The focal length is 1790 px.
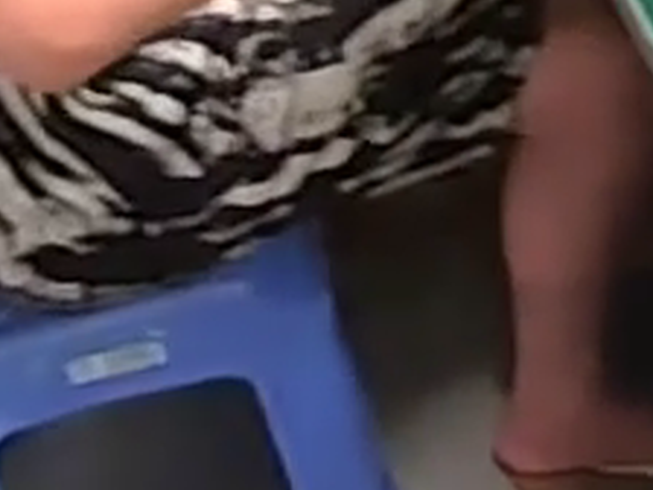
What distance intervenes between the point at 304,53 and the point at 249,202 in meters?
0.10

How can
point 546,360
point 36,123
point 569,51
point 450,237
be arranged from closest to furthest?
point 36,123 < point 569,51 < point 546,360 < point 450,237

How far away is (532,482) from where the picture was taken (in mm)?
1553

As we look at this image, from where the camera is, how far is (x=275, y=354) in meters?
1.12

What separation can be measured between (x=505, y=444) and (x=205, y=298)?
50.5 centimetres

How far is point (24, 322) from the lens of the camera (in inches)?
42.74

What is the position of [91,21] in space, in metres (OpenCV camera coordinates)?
(-0.090, -0.086, 0.697)

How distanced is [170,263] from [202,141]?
97 mm

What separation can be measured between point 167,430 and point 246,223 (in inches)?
23.58

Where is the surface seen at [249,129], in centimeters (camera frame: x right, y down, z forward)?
(-4.3, -6.5, 100.9)

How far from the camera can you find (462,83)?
42.43 inches

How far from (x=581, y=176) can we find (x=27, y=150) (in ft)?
1.50

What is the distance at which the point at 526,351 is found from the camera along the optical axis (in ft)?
4.63

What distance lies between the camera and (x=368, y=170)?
1.06 metres

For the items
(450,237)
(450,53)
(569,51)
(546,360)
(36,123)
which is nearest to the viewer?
(36,123)

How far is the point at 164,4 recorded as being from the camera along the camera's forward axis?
0.72 m

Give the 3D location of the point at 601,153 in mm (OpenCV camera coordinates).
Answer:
(191, -64, 1233)

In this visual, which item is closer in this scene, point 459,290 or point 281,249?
point 281,249

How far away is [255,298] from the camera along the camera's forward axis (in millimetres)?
1095

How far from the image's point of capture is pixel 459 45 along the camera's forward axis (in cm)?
105.5

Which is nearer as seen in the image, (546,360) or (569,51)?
(569,51)

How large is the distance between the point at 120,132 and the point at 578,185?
1.365 ft

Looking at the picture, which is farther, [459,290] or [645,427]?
[459,290]
